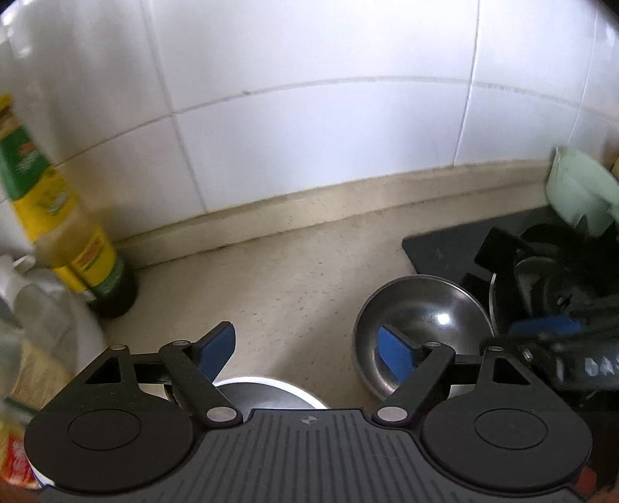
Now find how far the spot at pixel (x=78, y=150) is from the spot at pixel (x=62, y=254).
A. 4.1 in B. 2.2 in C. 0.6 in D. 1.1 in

A.

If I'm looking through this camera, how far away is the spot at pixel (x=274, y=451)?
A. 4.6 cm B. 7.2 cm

A.

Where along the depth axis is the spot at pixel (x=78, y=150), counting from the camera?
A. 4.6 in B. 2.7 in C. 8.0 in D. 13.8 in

C.

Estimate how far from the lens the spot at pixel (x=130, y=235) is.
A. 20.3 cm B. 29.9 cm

B.

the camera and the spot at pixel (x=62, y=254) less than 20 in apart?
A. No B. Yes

B.

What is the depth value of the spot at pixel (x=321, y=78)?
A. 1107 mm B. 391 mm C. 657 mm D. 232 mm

D.

